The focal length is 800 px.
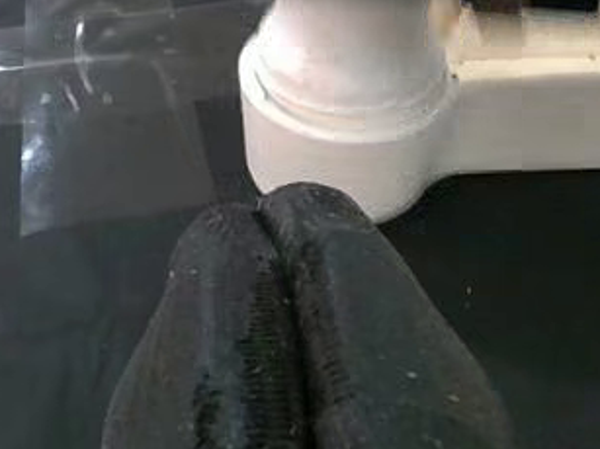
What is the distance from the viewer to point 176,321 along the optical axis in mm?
71

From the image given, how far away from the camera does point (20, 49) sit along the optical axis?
0.285 m

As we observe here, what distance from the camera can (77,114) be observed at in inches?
10.40

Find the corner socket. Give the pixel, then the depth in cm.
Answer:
(346, 112), 20.5 cm

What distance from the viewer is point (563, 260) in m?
0.234

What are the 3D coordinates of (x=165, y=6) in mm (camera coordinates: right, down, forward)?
(-55, -88, 310)

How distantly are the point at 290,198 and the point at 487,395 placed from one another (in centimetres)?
3.2

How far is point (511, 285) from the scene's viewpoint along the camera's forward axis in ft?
0.745

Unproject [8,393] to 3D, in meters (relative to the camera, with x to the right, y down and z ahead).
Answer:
(-0.073, 0.042, 0.196)

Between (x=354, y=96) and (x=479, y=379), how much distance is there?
14.0cm

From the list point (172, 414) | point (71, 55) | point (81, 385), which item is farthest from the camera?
point (71, 55)

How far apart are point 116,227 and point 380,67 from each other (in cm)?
9.3

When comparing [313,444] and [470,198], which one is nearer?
[313,444]

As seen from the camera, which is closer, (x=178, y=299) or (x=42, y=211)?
(x=178, y=299)

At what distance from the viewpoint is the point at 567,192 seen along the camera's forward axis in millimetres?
248

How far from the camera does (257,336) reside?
0.068m

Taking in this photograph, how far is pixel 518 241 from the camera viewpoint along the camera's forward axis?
236mm

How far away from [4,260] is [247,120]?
0.081 m
